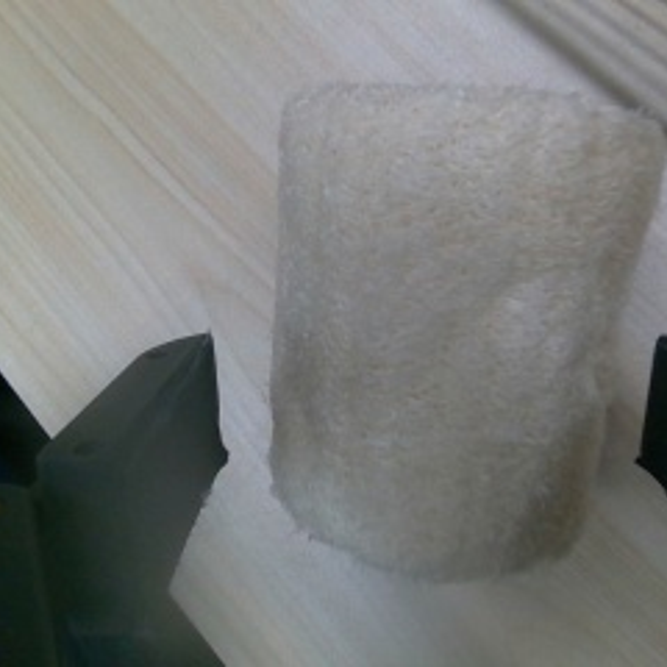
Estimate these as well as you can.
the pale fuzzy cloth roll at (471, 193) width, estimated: 5.3 cm
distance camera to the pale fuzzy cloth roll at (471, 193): 8.3 cm
